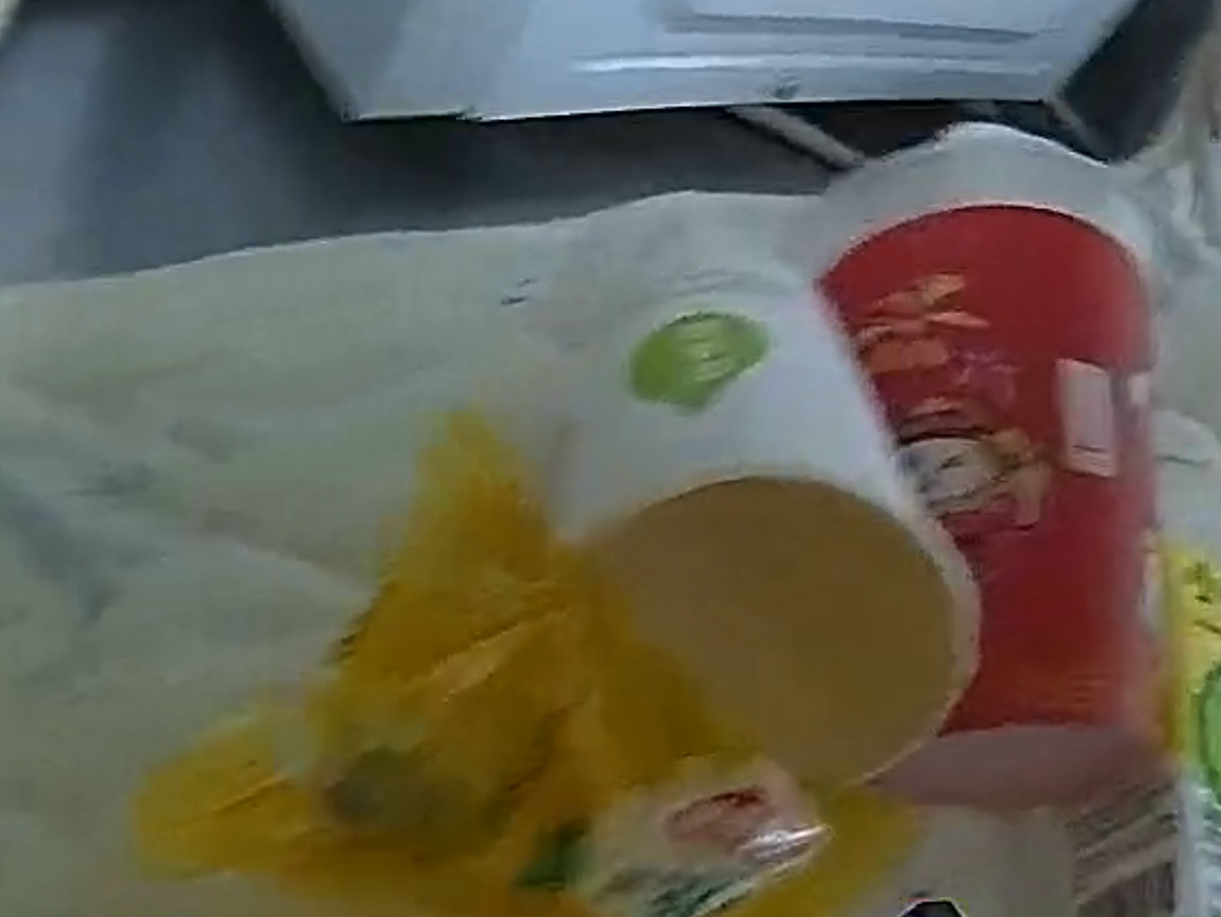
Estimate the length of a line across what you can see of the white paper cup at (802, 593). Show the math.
True span ≈ 8.3 cm
Opposite edges: (629, 316), (903, 754)
Span in pixels = √((903 - 629)² + (754 - 316)²) = 517 px
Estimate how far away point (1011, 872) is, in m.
0.25
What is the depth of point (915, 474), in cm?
23.2
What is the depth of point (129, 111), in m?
0.28
